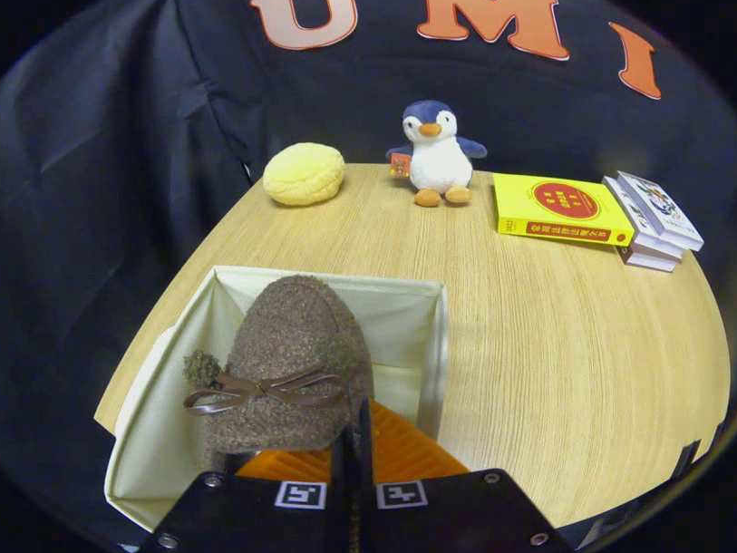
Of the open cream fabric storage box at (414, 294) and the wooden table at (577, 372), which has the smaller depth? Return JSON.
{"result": "open cream fabric storage box"}
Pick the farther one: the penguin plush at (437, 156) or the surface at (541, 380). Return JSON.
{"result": "penguin plush at (437, 156)"}
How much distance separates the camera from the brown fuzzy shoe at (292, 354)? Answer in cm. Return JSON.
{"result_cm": 13.5}
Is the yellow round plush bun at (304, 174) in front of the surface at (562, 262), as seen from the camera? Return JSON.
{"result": false}
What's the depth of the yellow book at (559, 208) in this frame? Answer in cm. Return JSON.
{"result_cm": 43.8}
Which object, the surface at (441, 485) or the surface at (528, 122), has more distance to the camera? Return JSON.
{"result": "surface at (528, 122)"}
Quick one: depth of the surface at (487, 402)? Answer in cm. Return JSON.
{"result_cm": 28.4}
